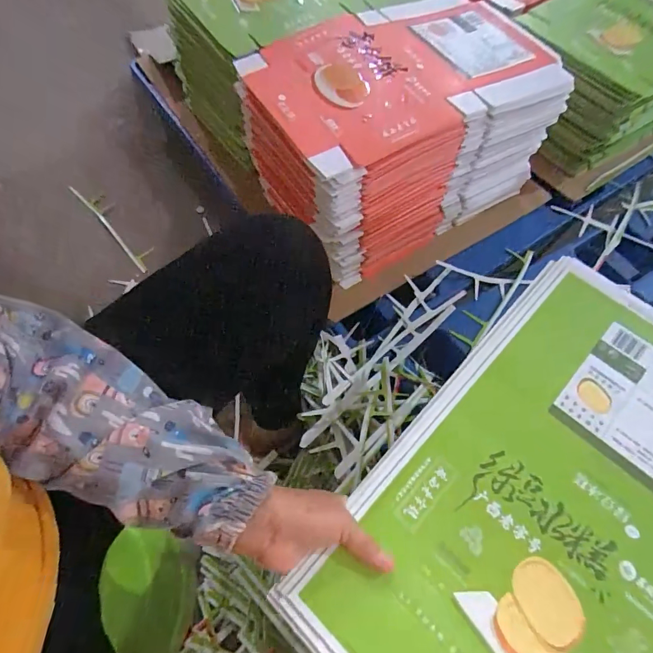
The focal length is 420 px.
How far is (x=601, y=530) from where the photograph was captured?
1.231 ft

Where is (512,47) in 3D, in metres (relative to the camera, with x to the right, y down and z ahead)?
(0.319, -0.477, 0.709)

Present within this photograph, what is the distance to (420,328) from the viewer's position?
709 millimetres

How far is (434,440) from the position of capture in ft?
1.337

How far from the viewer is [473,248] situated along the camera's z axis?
2.640 ft

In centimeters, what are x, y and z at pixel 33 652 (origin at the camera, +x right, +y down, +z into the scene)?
(-20.2, 22.5, 28.9)

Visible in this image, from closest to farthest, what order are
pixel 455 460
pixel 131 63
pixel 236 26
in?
pixel 455 460 → pixel 236 26 → pixel 131 63

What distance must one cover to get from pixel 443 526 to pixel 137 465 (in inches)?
10.41

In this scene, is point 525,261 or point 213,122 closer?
point 525,261

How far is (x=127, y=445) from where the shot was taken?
1.007 feet

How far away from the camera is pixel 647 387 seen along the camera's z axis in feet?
1.421

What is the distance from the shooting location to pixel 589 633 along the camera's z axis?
0.339m

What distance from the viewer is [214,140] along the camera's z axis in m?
0.976

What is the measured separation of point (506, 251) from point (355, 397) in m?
0.429

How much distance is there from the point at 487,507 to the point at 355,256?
0.442m

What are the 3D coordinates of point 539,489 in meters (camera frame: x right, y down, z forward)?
(0.200, 0.153, 0.389)

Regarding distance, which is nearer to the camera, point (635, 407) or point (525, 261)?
point (635, 407)

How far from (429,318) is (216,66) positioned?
598 millimetres

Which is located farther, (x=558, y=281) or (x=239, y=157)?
(x=239, y=157)

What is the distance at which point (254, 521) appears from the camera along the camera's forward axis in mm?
323

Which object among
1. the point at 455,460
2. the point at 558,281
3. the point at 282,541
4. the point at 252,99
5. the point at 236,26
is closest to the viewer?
the point at 282,541

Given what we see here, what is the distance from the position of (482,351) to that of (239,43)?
0.686 m

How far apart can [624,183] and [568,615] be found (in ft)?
2.930
